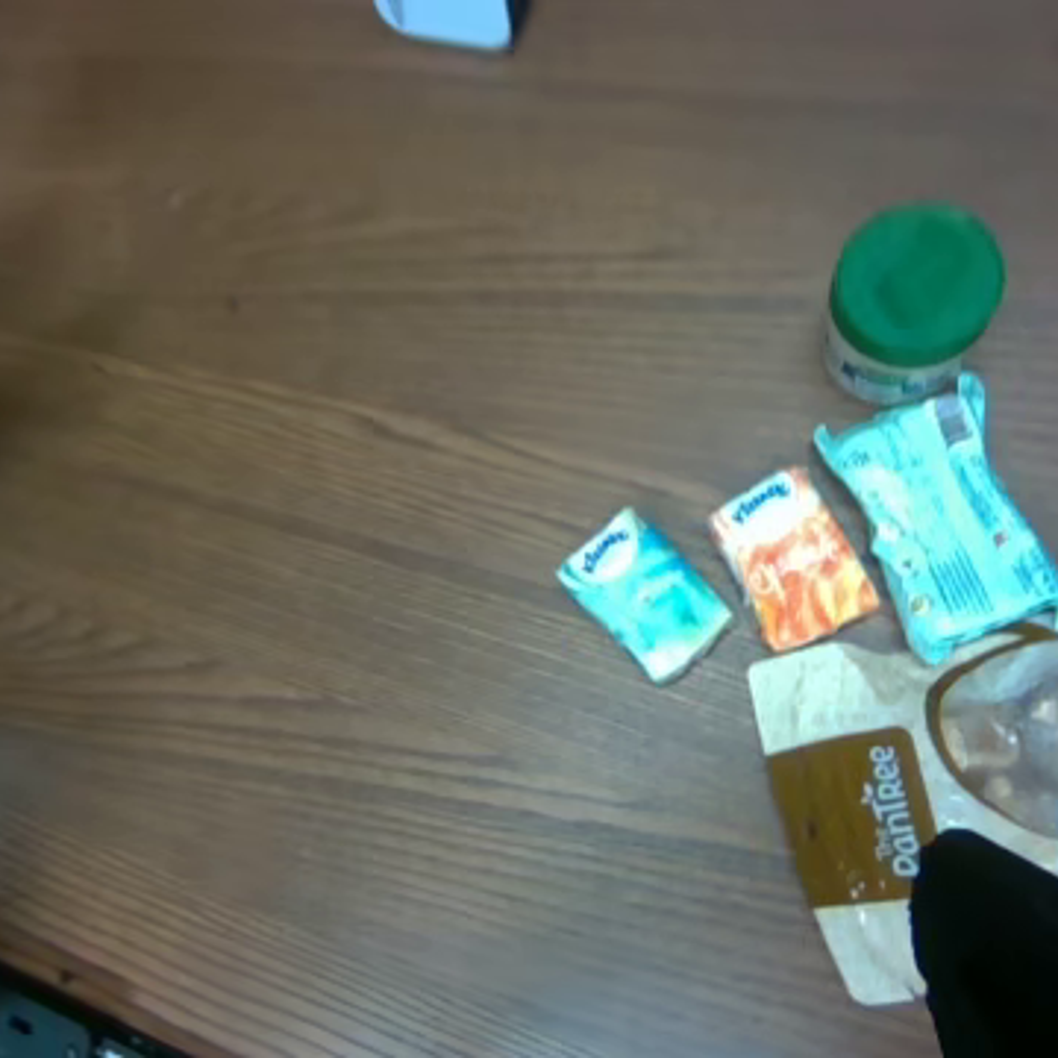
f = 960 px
If you stood opposite the camera facing the lens, which side is the green-lidded jar on, right or left?
left
Sorting the green-lidded jar and the teal packet at pixel (974, 574) by pixel row counted from the top, smallest first, which ends up first in the list: the teal packet at pixel (974, 574) or the green-lidded jar?
the green-lidded jar
Turn the image a quarter turn counterclockwise. Which of the green-lidded jar or the teal packet at pixel (974, 574) would then be further left?
the green-lidded jar
If the camera panned left, would the green-lidded jar's distance from the centre of the view grow?
yes
